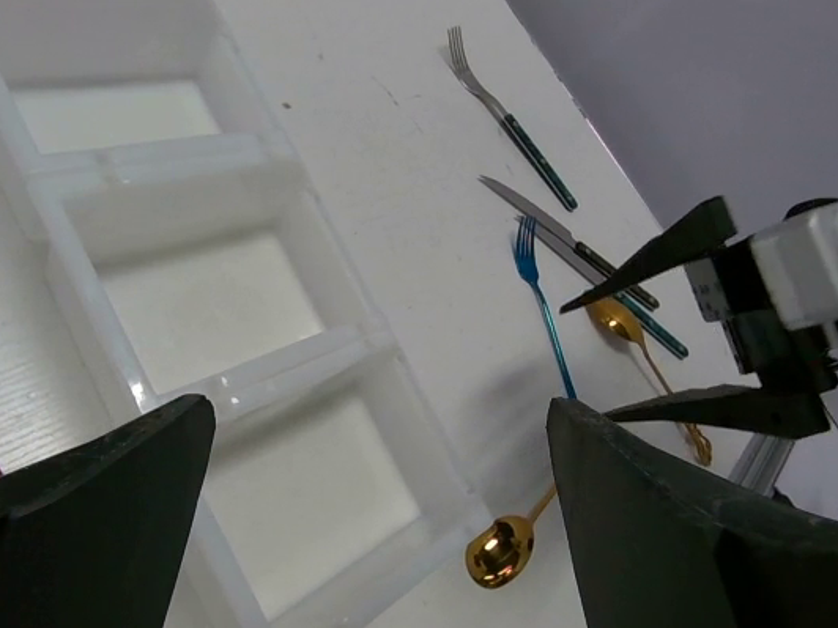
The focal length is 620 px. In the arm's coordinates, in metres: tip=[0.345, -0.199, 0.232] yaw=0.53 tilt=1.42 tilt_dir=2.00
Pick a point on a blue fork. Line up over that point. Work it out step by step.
Blue fork: at (525, 236)
Where the gripper would land: (206, 523)
Gap right in the picture ≈ 0.264 m
Gap up in the picture ≈ 0.302 m
Picture right, in the arm's axes = (cos(yaw), sin(yaw)) = (cos(0.53), sin(0.53)) = (0.863, 0.506)
Picture up, in the arm's axes = (-sin(yaw), cos(yaw)) = (-0.506, 0.863)
Move = gap right * picture right + gap up * picture up = 0.264 * (0.863, 0.506) + 0.302 * (-0.506, 0.863) = (0.075, 0.394) m
New position = tip + move = (0.345, -0.199) + (0.075, 0.394) = (0.420, 0.195) m
Distance to move = sqrt(0.075^2 + 0.394^2) = 0.401 m
Lined up to begin with (within 0.02 m)? 0.401 >= 0.02, so no
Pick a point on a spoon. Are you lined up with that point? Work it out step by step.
Spoon: at (500, 551)
Where the gripper would land: (206, 523)
Gap right in the picture ≈ 0.218 m
Gap up in the picture ≈ 0.022 m (measured in the arm's xy plane; from this camera angle, the point appears below the landing spot)
Picture right, in the arm's axes = (cos(yaw), sin(yaw)) = (cos(0.53), sin(0.53)) = (0.863, 0.506)
Picture up, in the arm's axes = (-sin(yaw), cos(yaw)) = (-0.506, 0.863)
Move = gap right * picture right + gap up * picture up = 0.218 * (0.863, 0.506) + 0.022 * (-0.506, 0.863) = (0.177, 0.129) m
New position = tip + move = (0.345, -0.199) + (0.177, 0.129) = (0.522, -0.070) m
Distance to move = sqrt(0.177^2 + 0.129^2) = 0.219 m
Lined up (within 0.02 m)? 0.219 >= 0.02, so no
